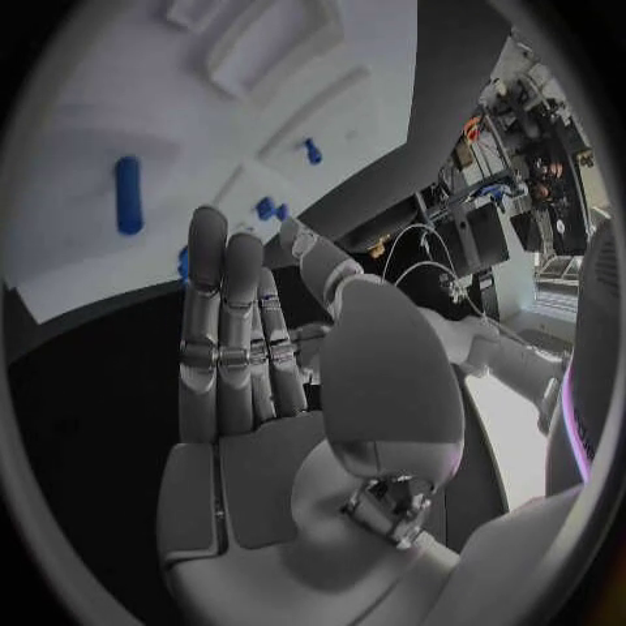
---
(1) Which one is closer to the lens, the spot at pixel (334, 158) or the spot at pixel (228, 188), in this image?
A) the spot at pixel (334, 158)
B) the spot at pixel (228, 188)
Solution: B
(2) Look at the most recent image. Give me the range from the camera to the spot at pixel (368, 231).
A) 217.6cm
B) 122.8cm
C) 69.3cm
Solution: B
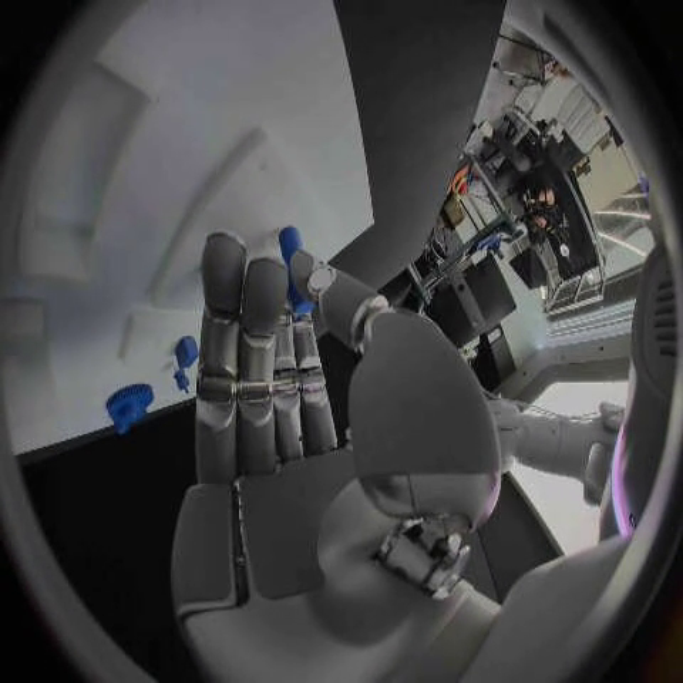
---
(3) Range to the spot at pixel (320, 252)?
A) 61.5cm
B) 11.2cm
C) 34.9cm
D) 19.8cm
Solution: D
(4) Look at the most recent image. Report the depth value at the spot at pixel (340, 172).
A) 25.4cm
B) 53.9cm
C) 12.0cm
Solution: C
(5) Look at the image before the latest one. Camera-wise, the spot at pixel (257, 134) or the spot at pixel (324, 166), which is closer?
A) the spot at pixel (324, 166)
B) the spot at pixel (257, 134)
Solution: B
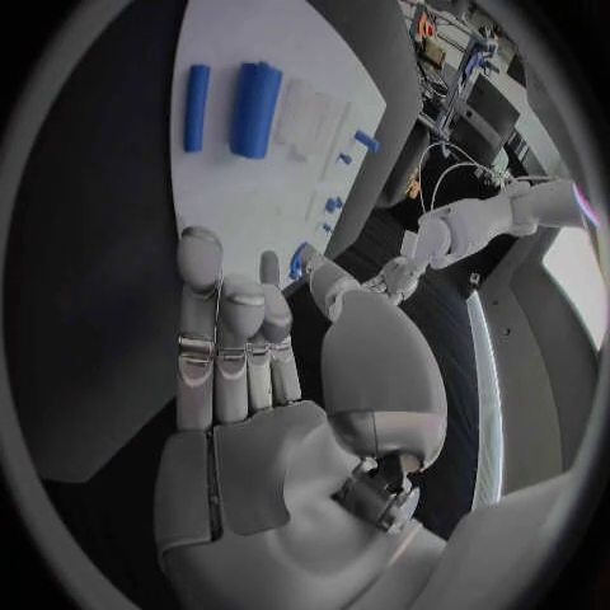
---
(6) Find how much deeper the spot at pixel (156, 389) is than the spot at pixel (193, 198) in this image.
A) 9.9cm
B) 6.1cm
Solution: A
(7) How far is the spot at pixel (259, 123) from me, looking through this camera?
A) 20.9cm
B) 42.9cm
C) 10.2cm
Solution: C
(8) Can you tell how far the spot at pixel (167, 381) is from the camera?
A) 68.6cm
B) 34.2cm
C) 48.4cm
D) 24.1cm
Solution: D
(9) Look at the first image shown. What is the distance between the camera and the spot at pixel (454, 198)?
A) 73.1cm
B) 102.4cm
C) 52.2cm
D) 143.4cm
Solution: A
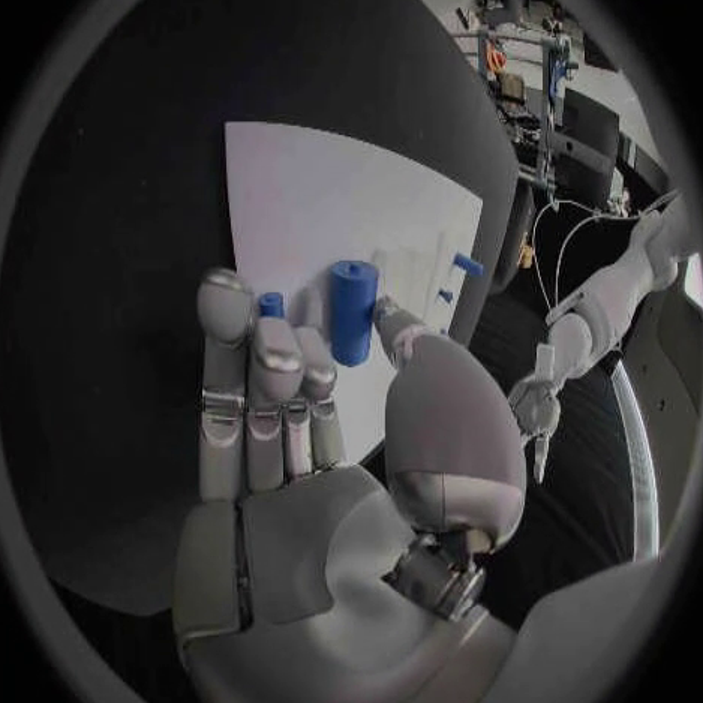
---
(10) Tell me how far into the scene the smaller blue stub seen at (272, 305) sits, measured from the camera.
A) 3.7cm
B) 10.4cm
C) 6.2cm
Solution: B
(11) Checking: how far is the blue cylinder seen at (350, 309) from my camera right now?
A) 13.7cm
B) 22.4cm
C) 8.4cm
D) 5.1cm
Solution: A
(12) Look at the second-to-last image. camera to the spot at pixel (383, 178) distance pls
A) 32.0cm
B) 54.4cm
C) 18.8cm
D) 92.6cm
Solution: B
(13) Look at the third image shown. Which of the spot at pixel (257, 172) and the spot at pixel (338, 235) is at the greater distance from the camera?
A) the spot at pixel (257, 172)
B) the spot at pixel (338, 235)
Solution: B
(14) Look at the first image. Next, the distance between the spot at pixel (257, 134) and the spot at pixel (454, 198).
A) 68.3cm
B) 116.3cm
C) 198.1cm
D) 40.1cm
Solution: B
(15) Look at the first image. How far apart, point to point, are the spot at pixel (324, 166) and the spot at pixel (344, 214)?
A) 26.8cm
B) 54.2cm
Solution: A
